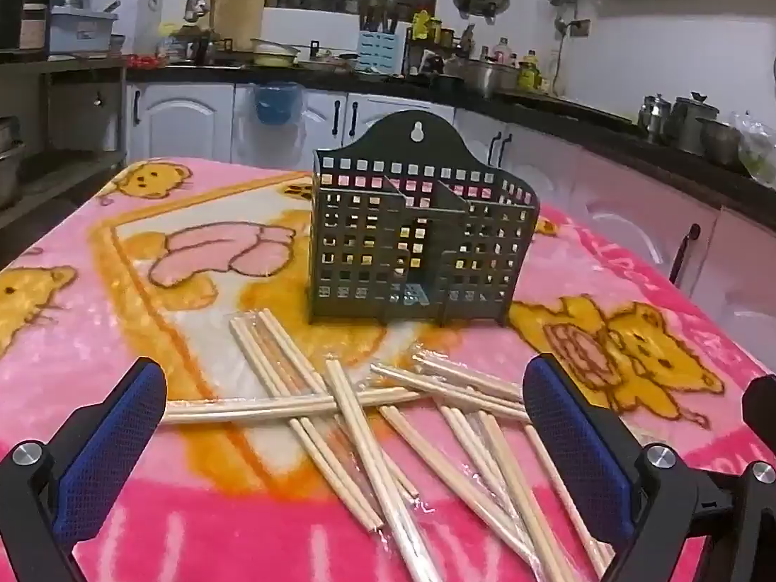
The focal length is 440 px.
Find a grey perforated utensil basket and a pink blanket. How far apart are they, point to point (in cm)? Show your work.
Grey perforated utensil basket: at (398, 257), depth ≈ 32.5 cm
Pink blanket: at (225, 544), depth ≈ 15.5 cm
Gap across the image ≈ 15.5 cm
Depth gap = 32.5 - 15.5 = 17.0 cm
Straight-line distance = √(gap across the image² + depth gap²) = √(15.5² + 17.0²) = 23.0 cm
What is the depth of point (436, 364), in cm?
27.7
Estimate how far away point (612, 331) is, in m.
0.354
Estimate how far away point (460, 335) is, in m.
0.335
